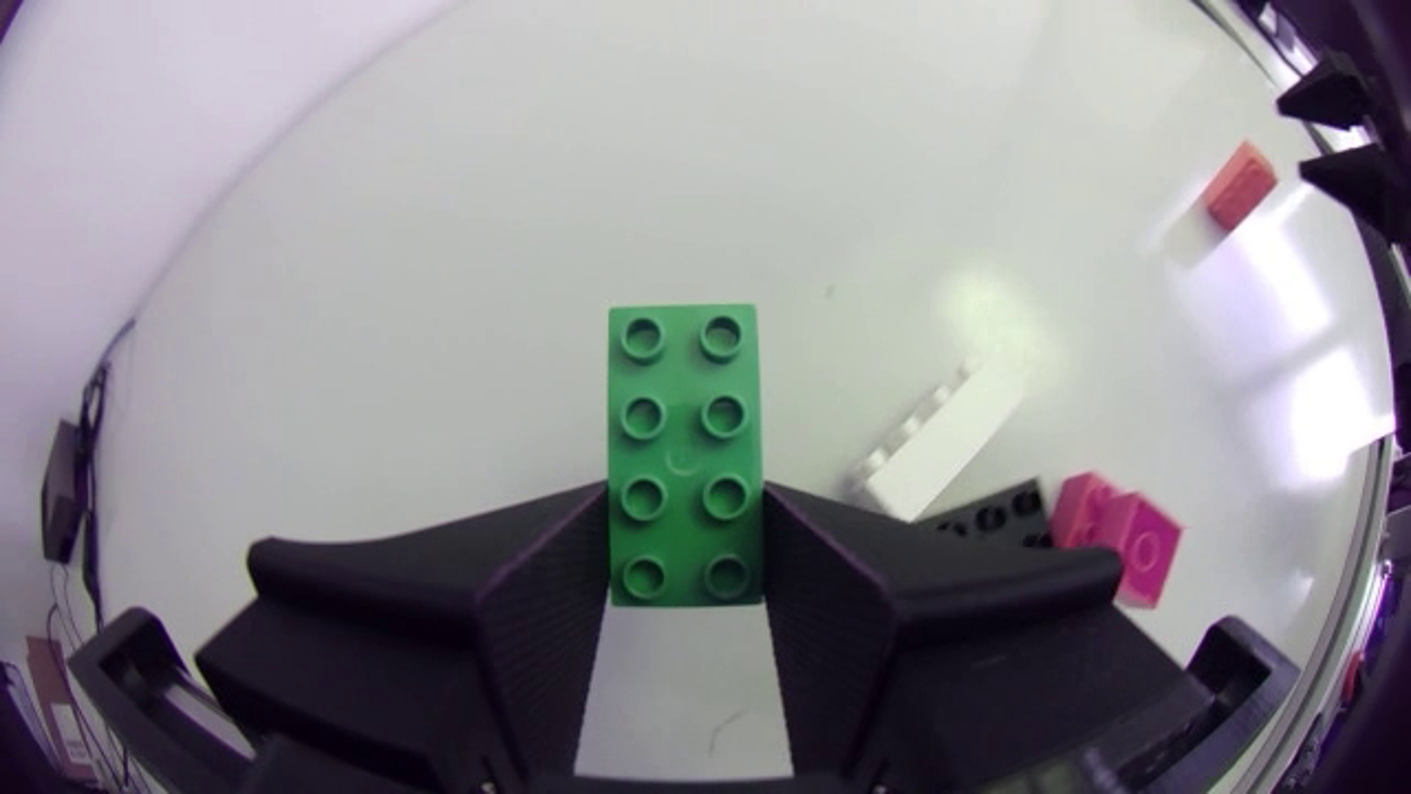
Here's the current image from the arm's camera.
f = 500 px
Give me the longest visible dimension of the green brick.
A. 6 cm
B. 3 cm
A
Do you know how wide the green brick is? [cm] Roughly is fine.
3 cm
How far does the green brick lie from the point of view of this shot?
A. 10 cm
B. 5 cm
A
